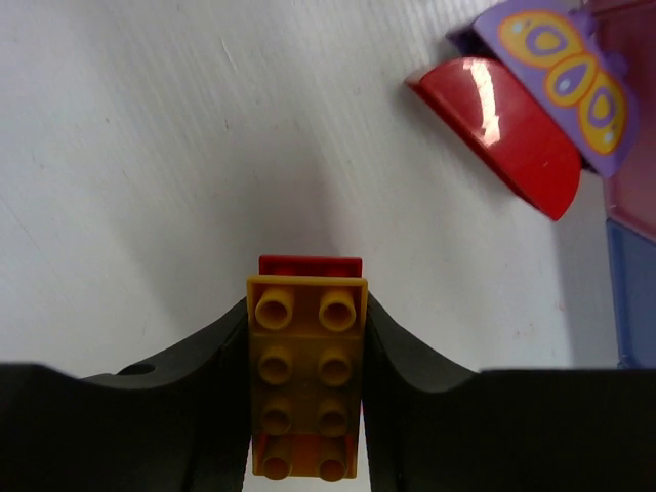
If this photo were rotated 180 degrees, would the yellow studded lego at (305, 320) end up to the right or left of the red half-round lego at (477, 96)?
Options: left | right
right
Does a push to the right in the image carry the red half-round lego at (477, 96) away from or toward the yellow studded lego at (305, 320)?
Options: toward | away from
away from
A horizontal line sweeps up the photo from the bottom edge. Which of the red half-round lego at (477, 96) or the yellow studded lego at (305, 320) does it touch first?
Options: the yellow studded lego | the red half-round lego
the yellow studded lego
